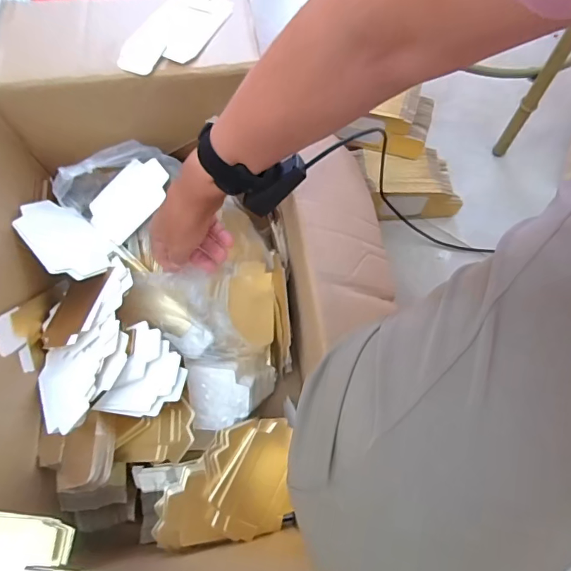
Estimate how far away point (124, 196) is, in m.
0.575
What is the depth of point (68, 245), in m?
0.545
